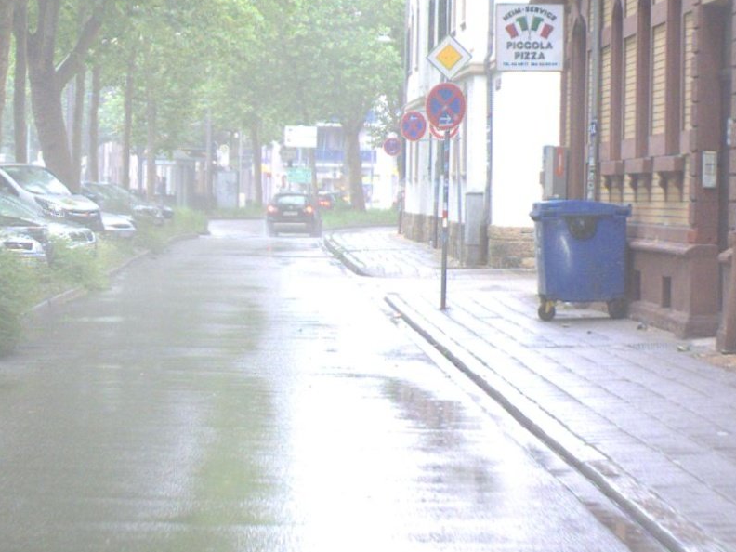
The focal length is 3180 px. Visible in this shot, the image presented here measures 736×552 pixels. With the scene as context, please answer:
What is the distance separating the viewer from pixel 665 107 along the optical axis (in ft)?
117

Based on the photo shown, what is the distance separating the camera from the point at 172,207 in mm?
77422

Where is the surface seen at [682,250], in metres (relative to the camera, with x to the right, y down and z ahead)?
(3.33, -0.27, 33.82)

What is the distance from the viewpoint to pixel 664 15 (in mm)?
35494

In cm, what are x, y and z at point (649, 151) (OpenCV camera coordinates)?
(334, -148, 3798)

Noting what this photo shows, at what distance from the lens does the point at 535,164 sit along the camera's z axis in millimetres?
57527

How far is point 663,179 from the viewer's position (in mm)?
35463

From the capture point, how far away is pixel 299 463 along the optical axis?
128 ft

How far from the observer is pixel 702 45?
3290cm

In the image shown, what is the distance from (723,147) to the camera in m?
30.5

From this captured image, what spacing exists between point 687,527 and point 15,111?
45824mm

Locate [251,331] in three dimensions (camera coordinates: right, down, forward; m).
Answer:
(-1.21, 0.57, 33.11)

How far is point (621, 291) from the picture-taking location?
3520 cm
